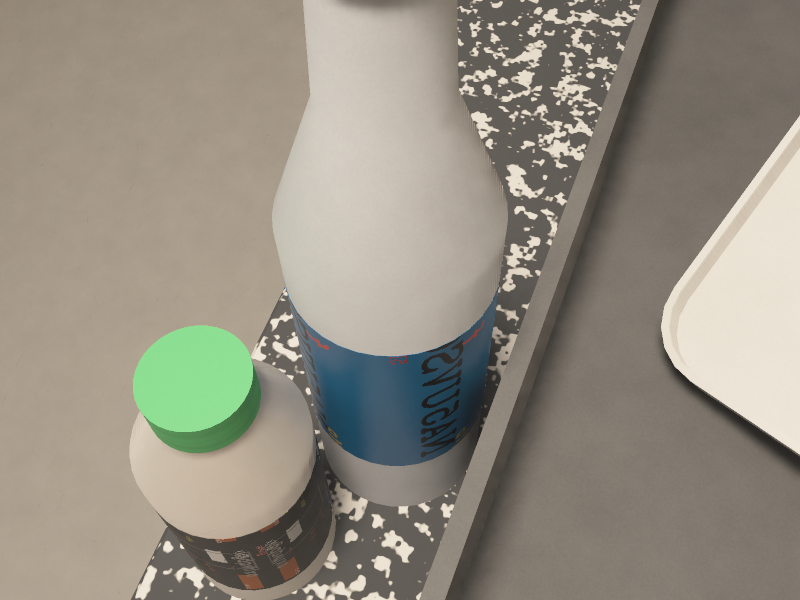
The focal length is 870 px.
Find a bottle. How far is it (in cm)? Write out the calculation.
Location: (231, 463)
Opposite edges: (160, 515), (307, 405)
Size in the image = sqrt((307 - 160)^2 + (515 - 405)^2) = 184 px
Actual size ≈ 5.0 cm
Depth = focal length * actual size / size in the image = 870 * 5.0 / 184 = 23.6 cm
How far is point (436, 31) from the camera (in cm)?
16.0
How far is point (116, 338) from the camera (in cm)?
141.6
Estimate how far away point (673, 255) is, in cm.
37.6
